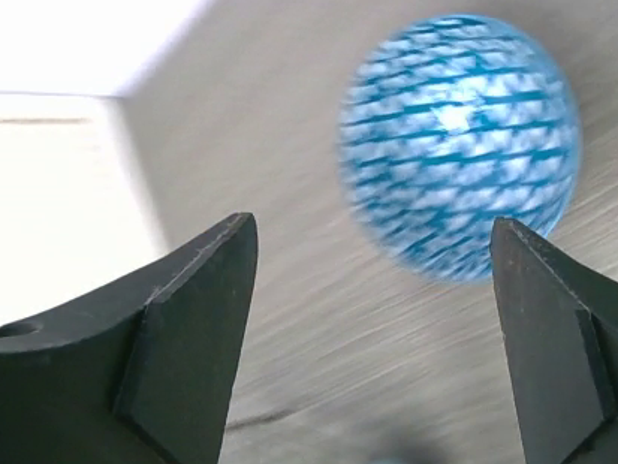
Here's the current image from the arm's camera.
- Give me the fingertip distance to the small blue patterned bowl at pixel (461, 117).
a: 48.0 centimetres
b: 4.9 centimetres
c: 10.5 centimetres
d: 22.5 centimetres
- c
